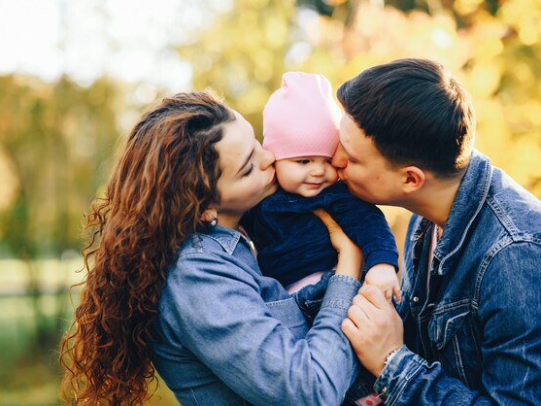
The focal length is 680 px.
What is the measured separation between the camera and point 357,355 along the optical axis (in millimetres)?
2414

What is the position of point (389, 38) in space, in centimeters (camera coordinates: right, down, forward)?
(106, -147, 602)

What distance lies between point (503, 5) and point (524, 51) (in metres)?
0.42

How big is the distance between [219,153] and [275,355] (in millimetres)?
759

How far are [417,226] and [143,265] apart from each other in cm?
132

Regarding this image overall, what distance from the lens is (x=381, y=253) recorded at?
2.56 metres

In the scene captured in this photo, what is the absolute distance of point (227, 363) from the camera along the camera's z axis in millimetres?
2208

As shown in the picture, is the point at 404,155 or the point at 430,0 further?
the point at 430,0

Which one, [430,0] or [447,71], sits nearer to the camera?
[447,71]

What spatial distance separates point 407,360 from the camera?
2438mm

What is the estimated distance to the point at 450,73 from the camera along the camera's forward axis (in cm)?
262

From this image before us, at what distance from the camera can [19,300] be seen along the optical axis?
14958 mm

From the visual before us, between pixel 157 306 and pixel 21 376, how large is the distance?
10.6 meters

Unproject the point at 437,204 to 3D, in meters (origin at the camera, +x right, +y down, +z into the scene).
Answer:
(0.66, 0.01, 2.66)

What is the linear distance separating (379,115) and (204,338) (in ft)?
3.46

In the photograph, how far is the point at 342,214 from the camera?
2.70m

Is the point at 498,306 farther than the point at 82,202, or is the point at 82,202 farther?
the point at 82,202

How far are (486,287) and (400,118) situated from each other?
69 cm

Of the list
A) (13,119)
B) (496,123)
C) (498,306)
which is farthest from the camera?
(13,119)

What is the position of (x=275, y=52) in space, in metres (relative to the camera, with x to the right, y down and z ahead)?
(0.07, -2.04, 9.18)

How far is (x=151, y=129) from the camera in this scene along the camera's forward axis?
2434 millimetres

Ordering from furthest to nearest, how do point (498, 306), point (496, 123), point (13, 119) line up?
1. point (13, 119)
2. point (496, 123)
3. point (498, 306)

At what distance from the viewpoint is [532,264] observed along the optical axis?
7.31 ft
